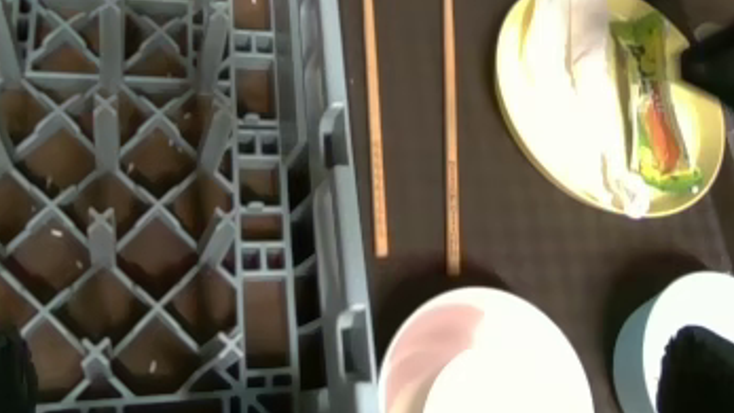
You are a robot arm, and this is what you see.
The axial distance from the jaws to the white bowl at (716, 301) is 257 millimetres.
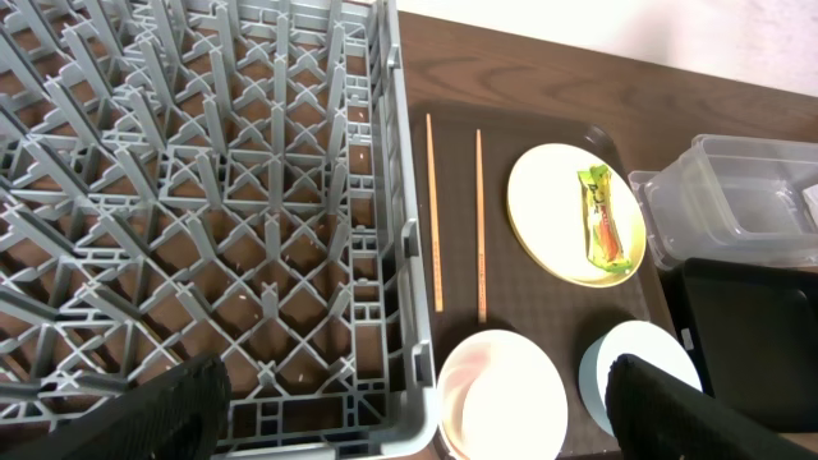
The axial distance from the jaws to the yellow plate at (546, 205) is 390 millimetres.
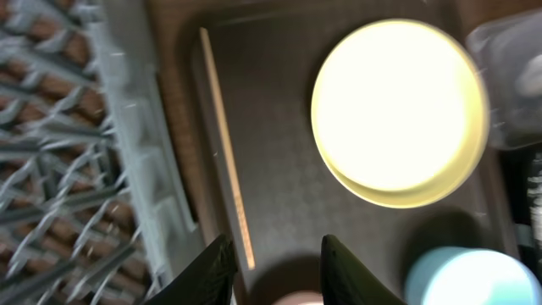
The axial distance from the jaws to the light blue bowl at (458, 275) is 134 millimetres.
